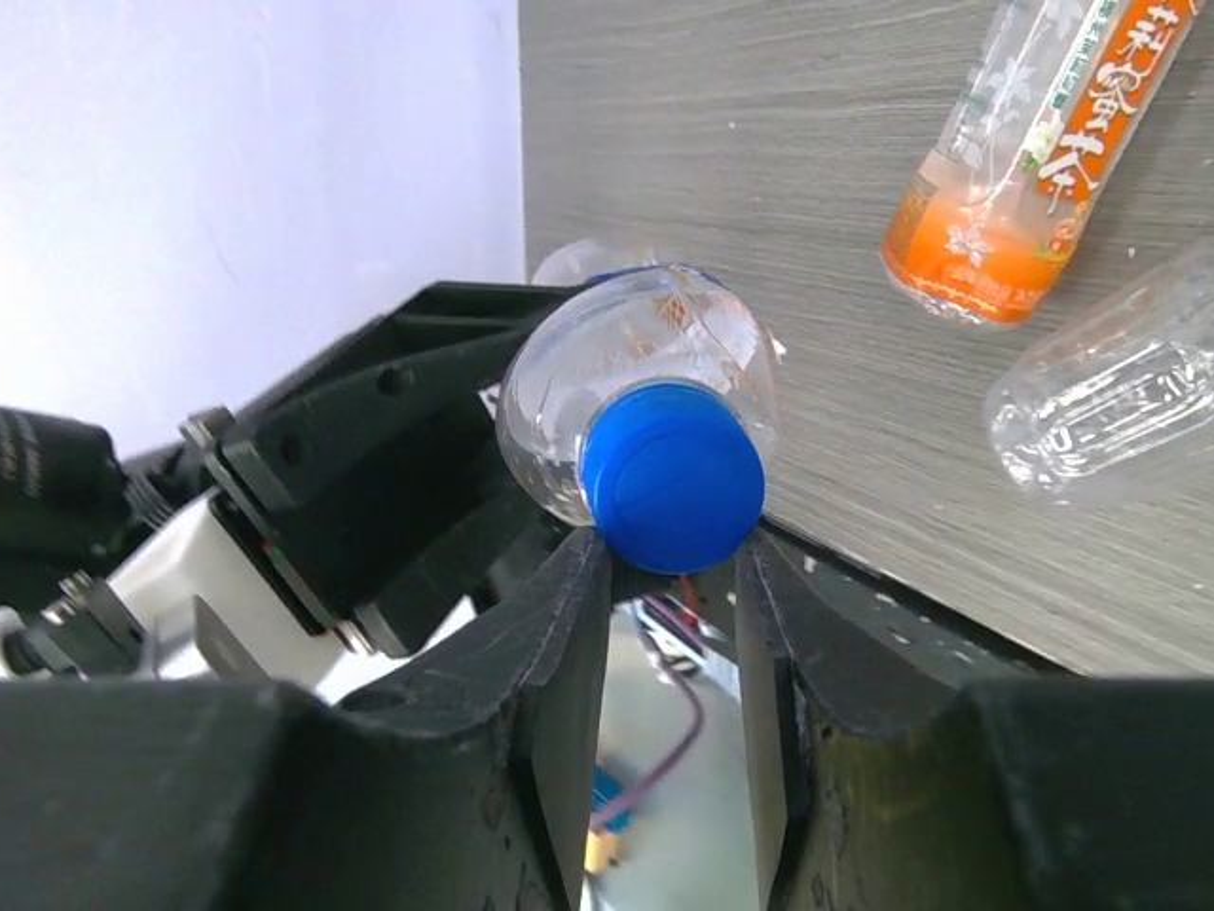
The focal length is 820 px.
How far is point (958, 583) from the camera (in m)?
0.387
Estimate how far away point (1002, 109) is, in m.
0.262
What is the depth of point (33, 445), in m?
0.232
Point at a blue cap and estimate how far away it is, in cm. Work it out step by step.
Location: (672, 475)
Edges: (622, 393), (718, 563)
Span in the image = √((718 - 622)² + (563 - 393)²) = 195 px
Actual span ≈ 3.3 cm
Depth = focal length · actual span / span in the image = 820 · 3.3 / 195 = 13.9 cm
